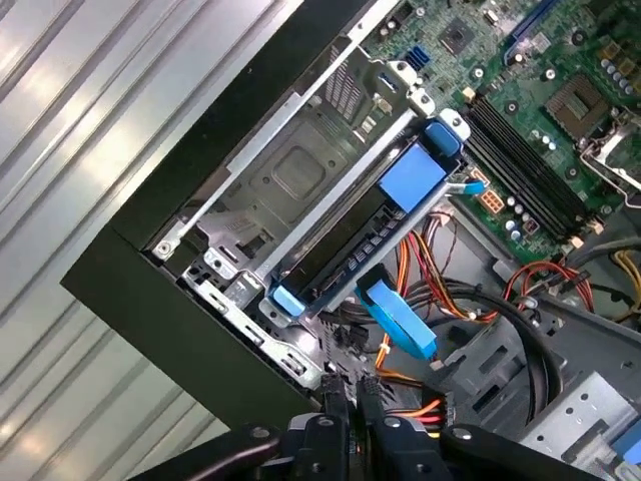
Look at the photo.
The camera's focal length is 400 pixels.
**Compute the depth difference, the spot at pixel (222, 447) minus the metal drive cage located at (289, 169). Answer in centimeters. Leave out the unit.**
-25.2

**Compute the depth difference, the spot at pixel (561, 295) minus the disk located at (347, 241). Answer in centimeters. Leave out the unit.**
13.3

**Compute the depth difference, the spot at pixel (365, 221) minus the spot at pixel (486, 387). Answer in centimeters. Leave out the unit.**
-16.6

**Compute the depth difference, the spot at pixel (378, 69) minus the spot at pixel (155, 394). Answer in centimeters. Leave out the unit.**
-18.2

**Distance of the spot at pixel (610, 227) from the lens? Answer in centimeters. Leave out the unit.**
35.8

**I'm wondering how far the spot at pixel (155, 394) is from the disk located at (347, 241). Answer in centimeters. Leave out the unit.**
28.5

